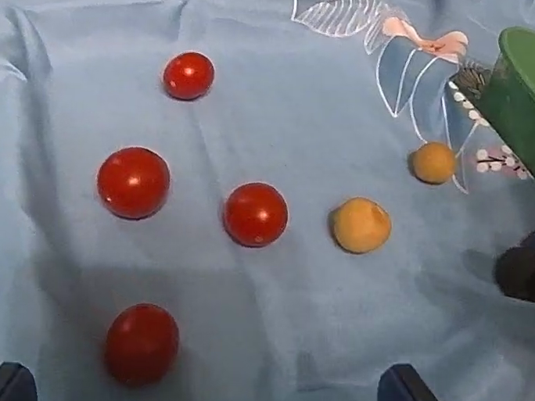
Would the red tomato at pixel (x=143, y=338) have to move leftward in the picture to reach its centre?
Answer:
no
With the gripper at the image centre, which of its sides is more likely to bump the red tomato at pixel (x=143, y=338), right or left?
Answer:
left
